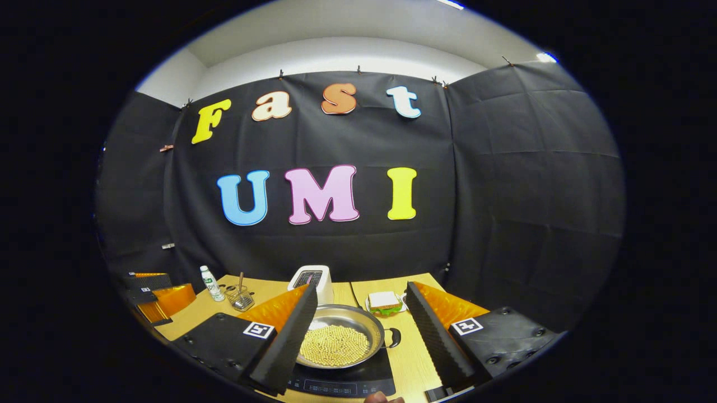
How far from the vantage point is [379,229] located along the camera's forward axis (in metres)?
0.976

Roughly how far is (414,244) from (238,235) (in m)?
1.027

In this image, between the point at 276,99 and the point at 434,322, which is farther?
the point at 276,99

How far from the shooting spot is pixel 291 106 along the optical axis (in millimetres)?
925

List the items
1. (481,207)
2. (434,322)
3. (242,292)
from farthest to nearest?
(481,207)
(242,292)
(434,322)

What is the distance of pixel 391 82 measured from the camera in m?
1.019

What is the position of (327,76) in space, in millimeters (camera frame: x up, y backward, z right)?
(1050, -973, -223)

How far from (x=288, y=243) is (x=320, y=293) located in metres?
0.514

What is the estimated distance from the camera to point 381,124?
994 millimetres

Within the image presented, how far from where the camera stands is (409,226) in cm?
99.4

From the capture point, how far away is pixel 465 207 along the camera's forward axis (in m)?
0.970

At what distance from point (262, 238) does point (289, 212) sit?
23.9 cm

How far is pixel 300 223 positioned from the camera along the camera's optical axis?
0.937 m

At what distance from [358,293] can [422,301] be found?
70.9cm

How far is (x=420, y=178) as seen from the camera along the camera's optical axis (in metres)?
1.006

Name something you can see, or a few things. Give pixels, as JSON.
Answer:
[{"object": "cooktop", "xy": [341, 385]}]

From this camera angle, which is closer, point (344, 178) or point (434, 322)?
point (434, 322)

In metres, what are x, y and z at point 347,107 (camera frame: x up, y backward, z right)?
(0.698, -0.987, -0.071)
